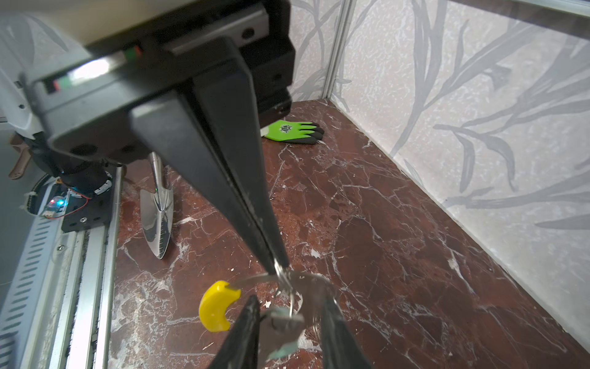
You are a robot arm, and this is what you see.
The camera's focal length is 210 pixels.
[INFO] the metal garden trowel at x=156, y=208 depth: 0.415 m.
